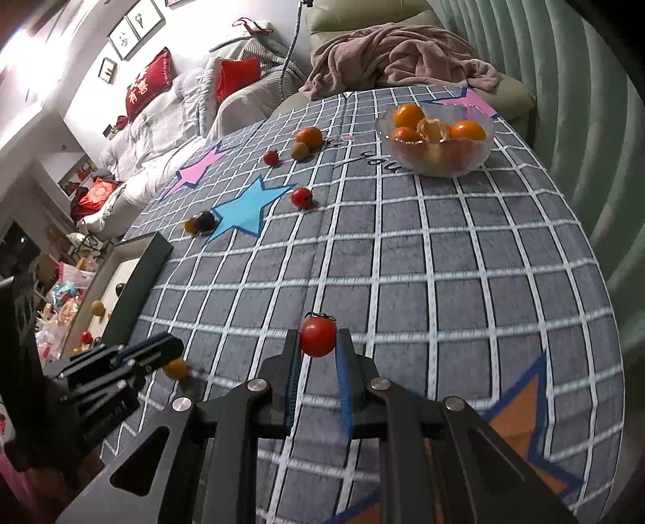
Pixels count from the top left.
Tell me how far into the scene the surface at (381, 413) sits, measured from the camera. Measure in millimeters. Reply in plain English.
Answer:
Measured from the camera, the surface at (381, 413) is 66 millimeters away.
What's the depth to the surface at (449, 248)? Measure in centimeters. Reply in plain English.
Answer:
The depth of the surface at (449, 248) is 16.4 centimeters.
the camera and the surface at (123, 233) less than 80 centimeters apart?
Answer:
no
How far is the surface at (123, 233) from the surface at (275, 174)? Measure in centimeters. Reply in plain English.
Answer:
Between the surface at (123, 233) and the surface at (275, 174), the distance is 237.2 centimeters.
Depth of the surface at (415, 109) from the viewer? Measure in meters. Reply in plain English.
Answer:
The depth of the surface at (415, 109) is 0.208 meters.
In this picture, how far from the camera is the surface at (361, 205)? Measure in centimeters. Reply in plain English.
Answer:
The distance from the camera to the surface at (361, 205) is 22.0 centimeters.
